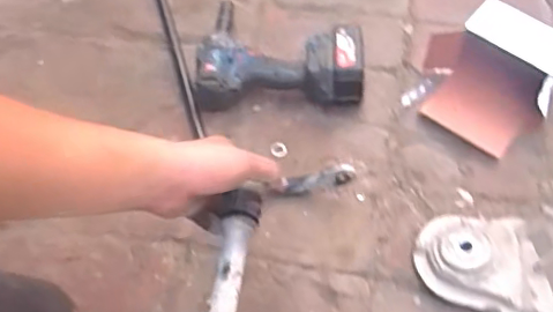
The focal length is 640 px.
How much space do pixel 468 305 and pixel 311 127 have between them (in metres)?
0.334

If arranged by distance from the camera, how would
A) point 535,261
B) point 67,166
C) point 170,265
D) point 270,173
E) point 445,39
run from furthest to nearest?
1. point 445,39
2. point 170,265
3. point 535,261
4. point 270,173
5. point 67,166

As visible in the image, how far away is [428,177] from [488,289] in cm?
18.7

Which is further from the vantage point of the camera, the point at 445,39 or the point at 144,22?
the point at 144,22

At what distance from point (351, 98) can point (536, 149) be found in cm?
26.8

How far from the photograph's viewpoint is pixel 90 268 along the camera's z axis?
81.2 cm

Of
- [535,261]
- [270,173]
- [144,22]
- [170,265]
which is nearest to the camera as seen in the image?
[270,173]

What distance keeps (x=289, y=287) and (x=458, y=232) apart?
21.7 centimetres

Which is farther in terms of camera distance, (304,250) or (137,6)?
(137,6)

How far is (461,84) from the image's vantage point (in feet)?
2.982

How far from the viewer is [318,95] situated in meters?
0.915

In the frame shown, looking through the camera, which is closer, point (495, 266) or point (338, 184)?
point (495, 266)

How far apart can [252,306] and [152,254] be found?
14.5 centimetres

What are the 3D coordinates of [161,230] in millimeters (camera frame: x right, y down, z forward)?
(-147, 95, 835)

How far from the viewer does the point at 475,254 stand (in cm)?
75.4

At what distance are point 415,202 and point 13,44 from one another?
2.312 ft

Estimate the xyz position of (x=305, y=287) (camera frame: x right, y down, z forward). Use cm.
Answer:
(3.5, 15.8, 77.8)

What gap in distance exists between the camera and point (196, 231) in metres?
0.830

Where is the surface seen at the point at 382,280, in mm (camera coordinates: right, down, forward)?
(130, 151, 781)

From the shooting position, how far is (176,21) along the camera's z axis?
1.075 metres

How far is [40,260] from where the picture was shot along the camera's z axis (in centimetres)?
82.7

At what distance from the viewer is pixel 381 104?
948 millimetres

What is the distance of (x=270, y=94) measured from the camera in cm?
95.6
